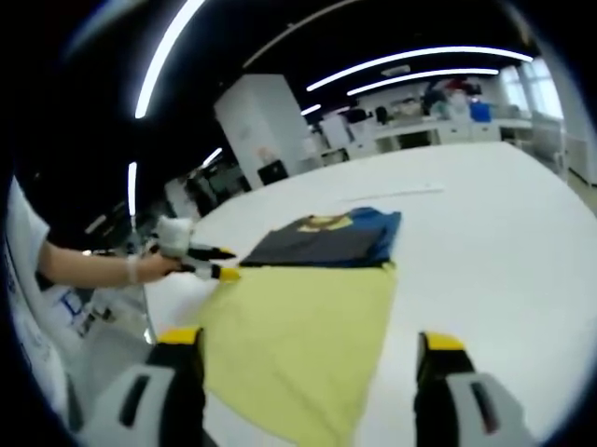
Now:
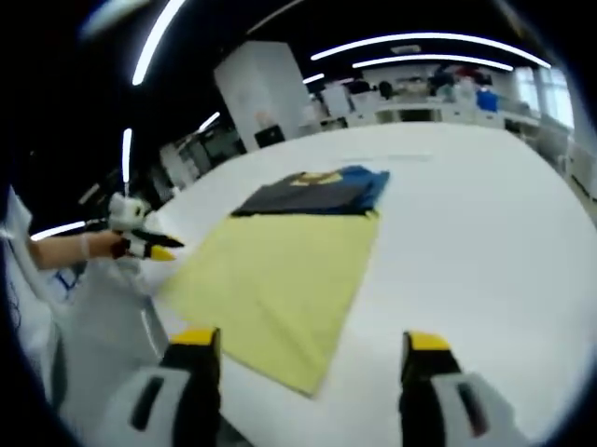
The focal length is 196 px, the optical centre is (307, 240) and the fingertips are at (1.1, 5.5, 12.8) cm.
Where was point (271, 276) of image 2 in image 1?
[288, 340]
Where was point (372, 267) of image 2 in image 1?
[393, 328]
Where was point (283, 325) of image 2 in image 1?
[304, 395]
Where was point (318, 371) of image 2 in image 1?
[344, 439]
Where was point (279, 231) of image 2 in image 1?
[292, 287]
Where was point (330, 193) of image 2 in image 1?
[342, 241]
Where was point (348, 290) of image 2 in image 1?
[370, 356]
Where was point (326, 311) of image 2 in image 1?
[350, 382]
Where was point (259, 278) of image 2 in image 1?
[275, 343]
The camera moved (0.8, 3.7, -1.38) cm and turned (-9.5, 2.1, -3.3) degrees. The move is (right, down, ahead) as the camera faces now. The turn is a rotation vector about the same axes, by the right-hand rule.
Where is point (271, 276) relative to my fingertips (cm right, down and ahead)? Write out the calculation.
In image 1: (288, 340)
Lens distortion: too large to triangulate
Depth ≈ 24.3 cm
Right of the camera = (x - centre x) × depth / focal length = (271 - 307) × 24.3 / 196 = -4.5 cm
Down from the camera = (y - centre y) × depth / focal length = (276 - 240) × 24.3 / 196 = 4.5 cm
Offset = (right, down, depth) - fingertips = (-4.5, 4.5, 24.3) - (1.1, 5.5, 12.8) = (-5.6, -1.0, 11.5) cm
Is that point where the fingertips would close? no
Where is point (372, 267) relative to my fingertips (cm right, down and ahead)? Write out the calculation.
In image 1: (393, 328)
Lens distortion: too large to triangulate
Depth ≈ 20.1 cm
Right of the camera ≈ 7.0 cm
Down from the camera ≈ 2.9 cm
Offset = (right, down, depth) - fingertips = (7.0, 2.9, 20.1) - (1.1, 5.5, 12.8) = (5.9, -2.6, 7.3) cm
Is that point where the fingertips would close? no
